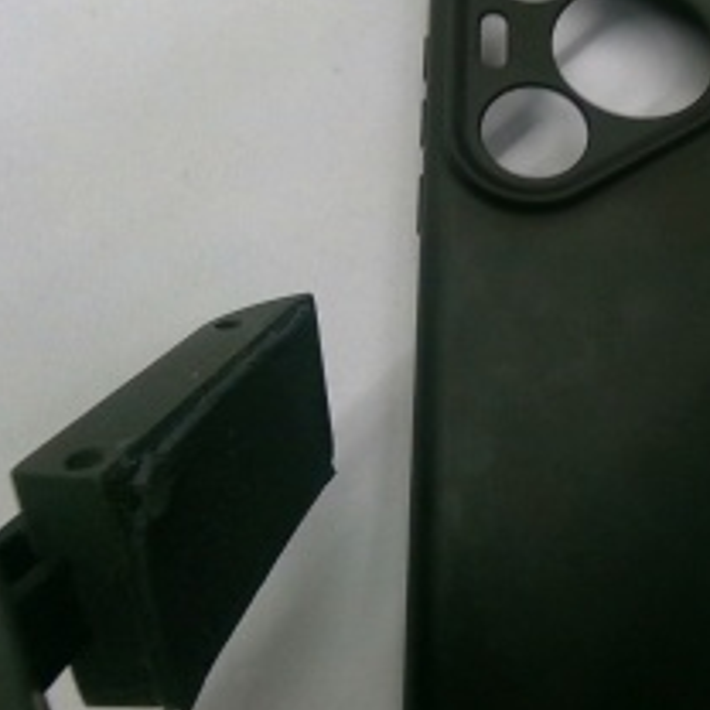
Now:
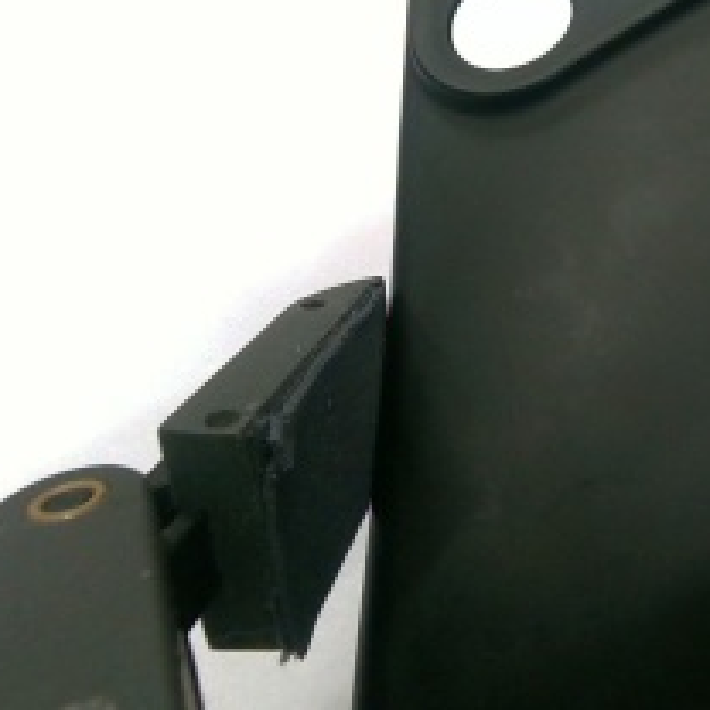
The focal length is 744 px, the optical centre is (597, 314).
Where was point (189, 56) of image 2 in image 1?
[26, 33]
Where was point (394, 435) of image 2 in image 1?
moved
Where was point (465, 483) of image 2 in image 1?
moved
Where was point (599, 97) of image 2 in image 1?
moved
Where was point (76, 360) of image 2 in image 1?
out of view
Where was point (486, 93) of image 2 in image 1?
moved
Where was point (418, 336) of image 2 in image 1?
moved
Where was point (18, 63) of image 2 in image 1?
out of view
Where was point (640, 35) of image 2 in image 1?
moved
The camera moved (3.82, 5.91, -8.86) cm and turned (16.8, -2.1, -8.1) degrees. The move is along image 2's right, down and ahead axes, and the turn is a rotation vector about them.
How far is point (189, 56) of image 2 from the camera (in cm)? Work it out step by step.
Same point in image 1: (26, 33)
Lens distortion: too large to triangulate
Depth ≈ 23.4 cm
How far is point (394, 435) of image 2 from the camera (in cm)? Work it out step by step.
Same point in image 1: it moved, so can't triangulate
Depth ≈ 8.8 cm
